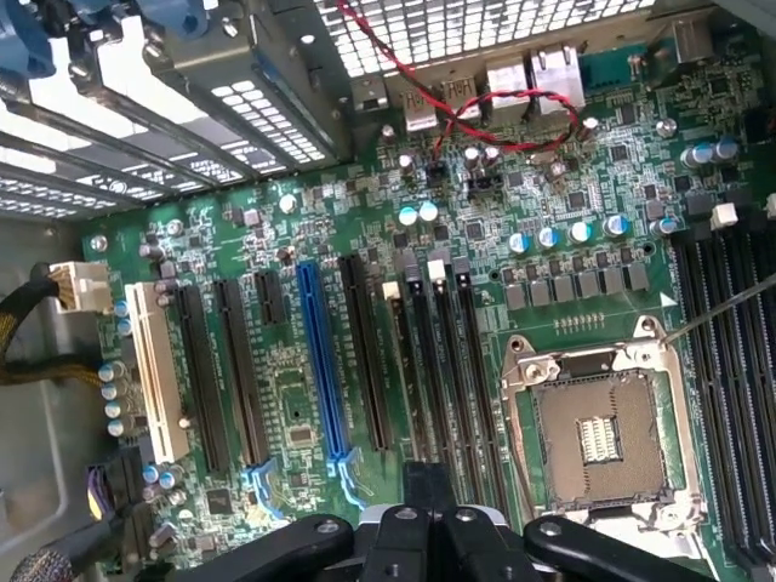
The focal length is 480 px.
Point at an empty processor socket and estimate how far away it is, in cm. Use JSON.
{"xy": [599, 437], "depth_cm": 21.1}
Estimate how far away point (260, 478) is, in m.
0.22
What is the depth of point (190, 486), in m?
0.24
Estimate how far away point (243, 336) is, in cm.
22.8
